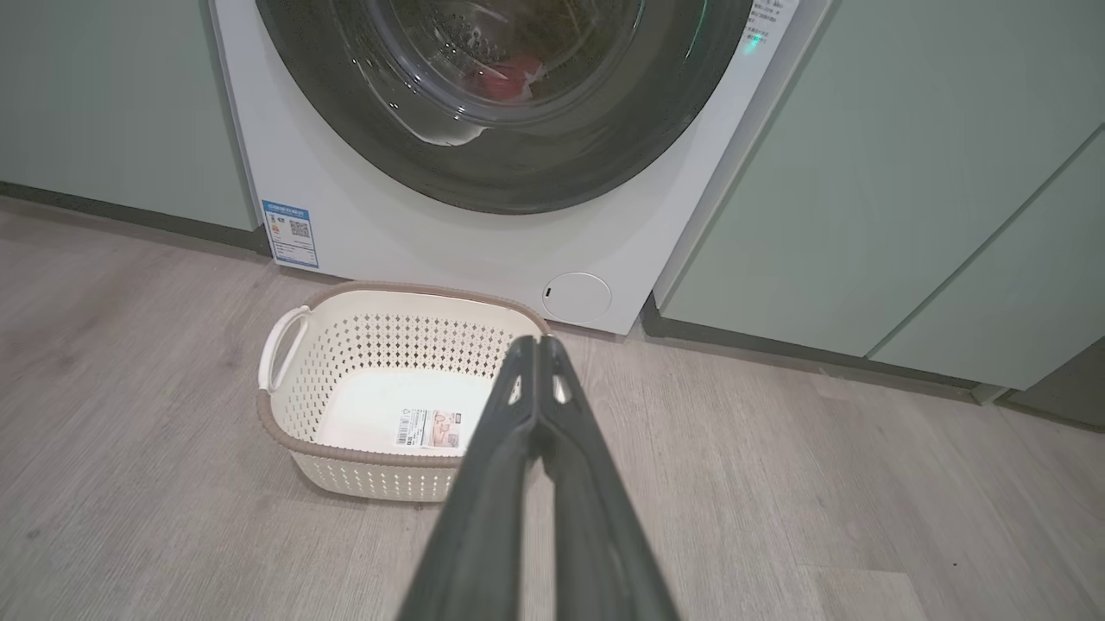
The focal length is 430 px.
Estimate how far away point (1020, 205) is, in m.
0.563
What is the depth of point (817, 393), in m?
0.811
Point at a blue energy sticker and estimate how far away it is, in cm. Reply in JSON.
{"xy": [286, 218], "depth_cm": 63.2}
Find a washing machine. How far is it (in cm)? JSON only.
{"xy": [485, 136], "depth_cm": 50.5}
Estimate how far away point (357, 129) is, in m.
0.500
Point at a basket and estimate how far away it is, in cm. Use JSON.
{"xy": [397, 350], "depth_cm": 60.0}
